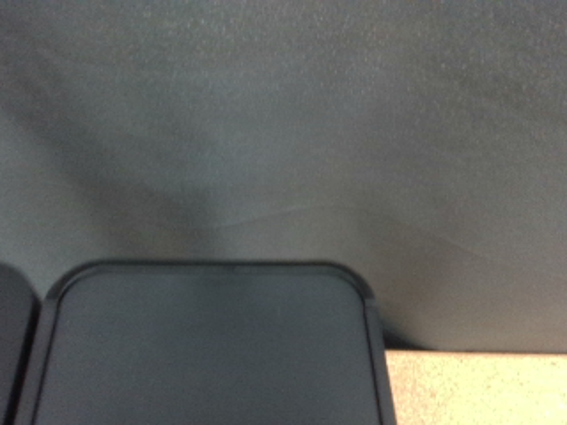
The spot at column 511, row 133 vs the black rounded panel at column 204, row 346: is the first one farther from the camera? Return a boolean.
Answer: True
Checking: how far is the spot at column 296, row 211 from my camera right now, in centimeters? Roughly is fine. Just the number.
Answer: 36
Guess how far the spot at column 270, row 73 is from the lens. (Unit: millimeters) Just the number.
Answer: 258
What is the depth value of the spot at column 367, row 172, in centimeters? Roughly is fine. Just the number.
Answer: 33
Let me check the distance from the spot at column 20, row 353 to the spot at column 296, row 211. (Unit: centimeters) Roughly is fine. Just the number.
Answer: 21
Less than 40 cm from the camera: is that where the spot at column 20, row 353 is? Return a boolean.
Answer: True
